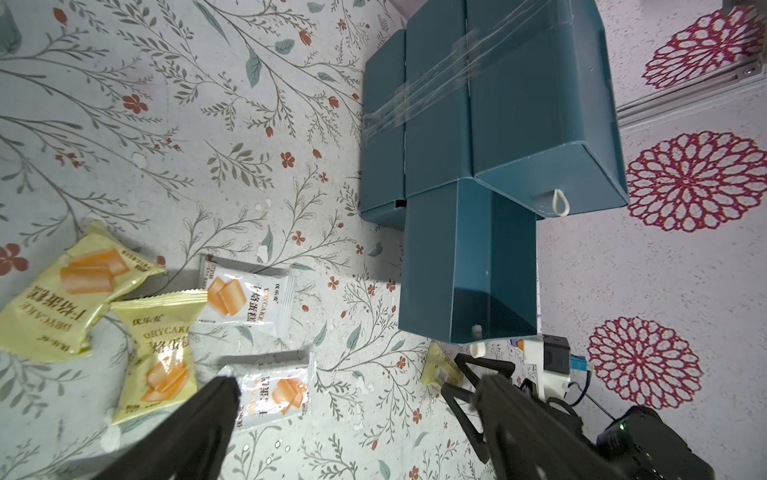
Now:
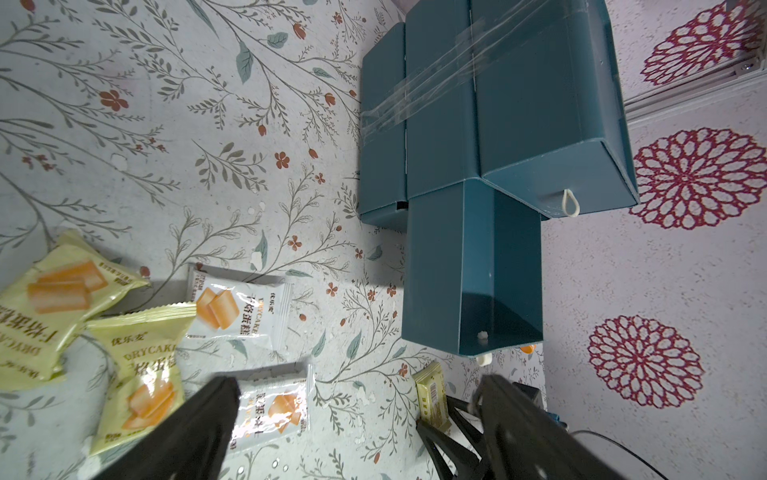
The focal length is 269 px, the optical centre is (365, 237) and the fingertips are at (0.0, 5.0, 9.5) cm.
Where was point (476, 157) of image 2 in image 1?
[469, 158]
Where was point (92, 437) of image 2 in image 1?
[113, 408]
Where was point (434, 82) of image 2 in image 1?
[431, 87]
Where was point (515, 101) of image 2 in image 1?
[506, 106]
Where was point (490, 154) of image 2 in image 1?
[482, 155]
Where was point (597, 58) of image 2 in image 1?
[583, 66]
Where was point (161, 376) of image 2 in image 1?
[175, 354]
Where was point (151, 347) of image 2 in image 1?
[167, 328]
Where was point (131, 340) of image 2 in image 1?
[150, 321]
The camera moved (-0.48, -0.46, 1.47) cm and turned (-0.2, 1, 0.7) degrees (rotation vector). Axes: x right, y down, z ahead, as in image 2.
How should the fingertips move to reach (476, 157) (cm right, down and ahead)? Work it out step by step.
In image 1: (469, 158)
Lens distortion: small
Without the rotation = (469, 158) rotated by (0.2, -1, -0.7) degrees = (463, 156)
Shift in x = 463 - 476 = -13 px
Pixels from centre = 463 - 365 = 98 px
Depth = (focal length * move right - pixels from centre * move ahead) / shift = (269 * (-0.48) - 98 * 1.47) / (-13) = (-129.12 - 144.06) / (-13) = -273.18 / (-13) = 21.0 cm
Right of the camera ~ 8.7 cm
Down from the camera ~ -5.9 cm
From the fingertips = (right, down, depth) - fingertips = (8.7, -5.9, 21.0) - (0.0, 5.0, 9.5) = (8.7, -10.9, 11.5) cm
Between the fingers? no
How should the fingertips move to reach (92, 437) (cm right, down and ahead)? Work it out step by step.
In image 1: (113, 408)
Lens distortion: small
Without the rotation = (113, 408) rotated by (0.2, -1, -0.7) degrees = (107, 413)
Shift in y = 413 - 437 = -24 px
Pixels from centre = 413 - 237 = 176 px
Depth = (focal length * move down - pixels from centre * move ahead) / shift = (269 * (-0.46) - 176 * 1.47) / (-24) = (-123.74 - 258.72) / (-24) = -382.46 / (-24) = 15.9 cm
Right of the camera ~ -16.2 cm
Down from the camera ~ 11.1 cm
From the fingertips = (right, down, depth) - fingertips = (-16.2, 11.1, 15.9) - (0.0, 5.0, 9.5) = (-16.2, 6.1, 6.4) cm
Between the fingers? no
